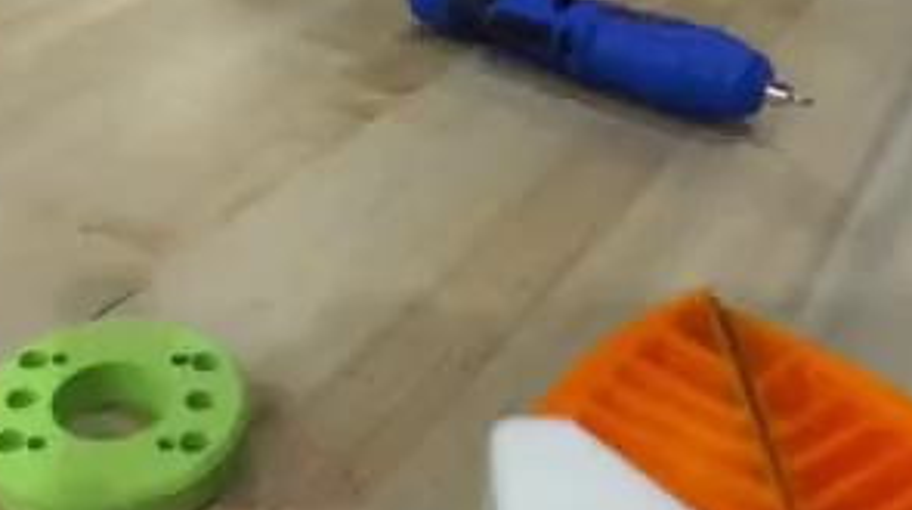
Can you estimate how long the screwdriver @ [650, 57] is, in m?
Around 0.224 metres, longest side.
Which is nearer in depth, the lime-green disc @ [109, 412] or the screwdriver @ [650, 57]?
That's the lime-green disc.
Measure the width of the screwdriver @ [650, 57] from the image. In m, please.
I'd put it at 0.045 metres.
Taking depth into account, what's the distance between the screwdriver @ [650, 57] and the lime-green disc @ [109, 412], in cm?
33.6 centimetres or so.
